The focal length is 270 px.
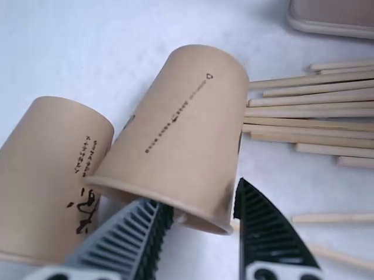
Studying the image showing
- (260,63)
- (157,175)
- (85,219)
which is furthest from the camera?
(260,63)

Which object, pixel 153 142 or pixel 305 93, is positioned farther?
pixel 305 93

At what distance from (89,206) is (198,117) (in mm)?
69

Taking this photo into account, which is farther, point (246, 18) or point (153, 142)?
point (246, 18)

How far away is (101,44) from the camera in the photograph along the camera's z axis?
0.20 m

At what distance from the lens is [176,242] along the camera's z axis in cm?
15.4

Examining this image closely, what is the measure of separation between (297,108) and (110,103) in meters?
0.12

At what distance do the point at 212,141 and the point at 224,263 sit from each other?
0.257 feet

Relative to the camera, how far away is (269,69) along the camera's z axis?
0.17m

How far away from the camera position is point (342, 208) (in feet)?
0.48

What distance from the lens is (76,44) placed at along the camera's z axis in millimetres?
199

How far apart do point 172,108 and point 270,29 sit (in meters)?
0.11

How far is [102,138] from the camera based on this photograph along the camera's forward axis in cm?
14.1

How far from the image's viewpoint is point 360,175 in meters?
0.15

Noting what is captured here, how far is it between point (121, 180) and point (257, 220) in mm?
49

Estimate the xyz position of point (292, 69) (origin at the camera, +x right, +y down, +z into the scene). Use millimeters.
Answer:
(67, -45, 171)

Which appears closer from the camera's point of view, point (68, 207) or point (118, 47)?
point (68, 207)

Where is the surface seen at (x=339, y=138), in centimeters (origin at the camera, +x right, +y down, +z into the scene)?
(8.4, -0.1, 15.1)

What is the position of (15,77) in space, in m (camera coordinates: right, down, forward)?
(-0.129, -0.047, 0.199)

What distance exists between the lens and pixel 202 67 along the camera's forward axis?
11.7 centimetres

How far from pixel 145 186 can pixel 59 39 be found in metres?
0.17

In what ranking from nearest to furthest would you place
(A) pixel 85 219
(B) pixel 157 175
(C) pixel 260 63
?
(B) pixel 157 175
(A) pixel 85 219
(C) pixel 260 63

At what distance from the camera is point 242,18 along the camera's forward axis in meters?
0.18
